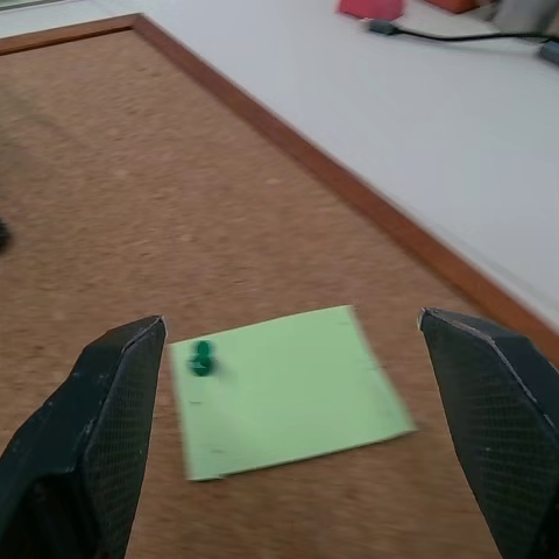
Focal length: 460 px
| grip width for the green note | 2.0 inches |
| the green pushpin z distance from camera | 6.1 inches |
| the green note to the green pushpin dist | 1.2 inches |
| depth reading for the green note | 6.2 inches |
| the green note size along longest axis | 2.9 inches |
